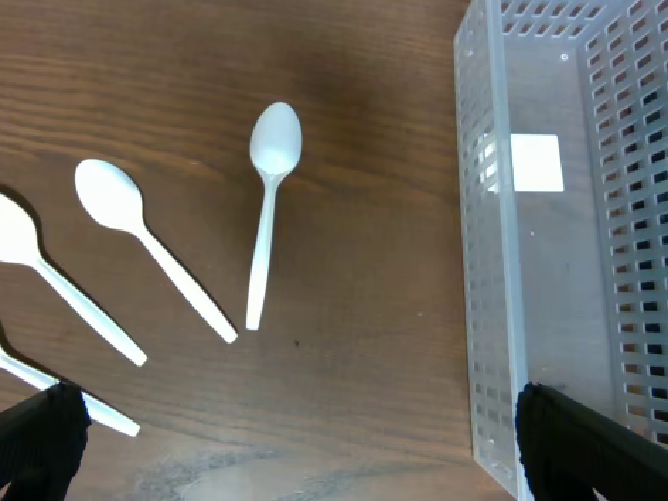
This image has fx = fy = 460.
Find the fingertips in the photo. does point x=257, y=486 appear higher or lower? Lower
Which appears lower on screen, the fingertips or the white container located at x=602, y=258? The fingertips
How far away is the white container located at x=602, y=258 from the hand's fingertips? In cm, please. 32.9 cm
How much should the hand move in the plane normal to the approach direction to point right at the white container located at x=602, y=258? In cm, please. Right by 22.4 cm; down by 8.2 cm
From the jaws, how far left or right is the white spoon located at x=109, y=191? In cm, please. Left by 13.2 cm
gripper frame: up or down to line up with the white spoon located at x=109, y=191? Down
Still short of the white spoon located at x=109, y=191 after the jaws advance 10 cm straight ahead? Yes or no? Yes
